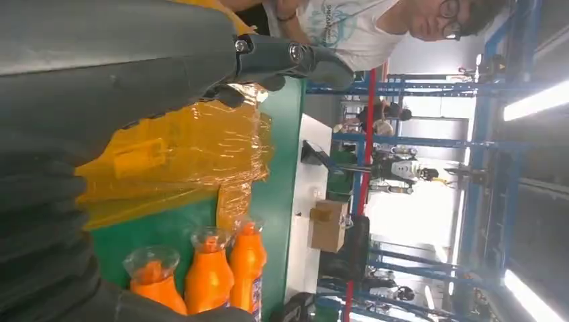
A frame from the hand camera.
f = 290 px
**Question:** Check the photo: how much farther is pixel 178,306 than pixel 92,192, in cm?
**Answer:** 6.4

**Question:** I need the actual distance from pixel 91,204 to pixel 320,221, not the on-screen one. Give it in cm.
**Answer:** 100.4

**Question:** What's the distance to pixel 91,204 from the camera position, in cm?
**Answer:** 29.1

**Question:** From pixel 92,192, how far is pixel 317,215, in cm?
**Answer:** 99.7

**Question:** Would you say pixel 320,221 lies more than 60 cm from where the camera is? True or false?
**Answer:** true

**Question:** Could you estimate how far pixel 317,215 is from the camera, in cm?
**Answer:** 121.3

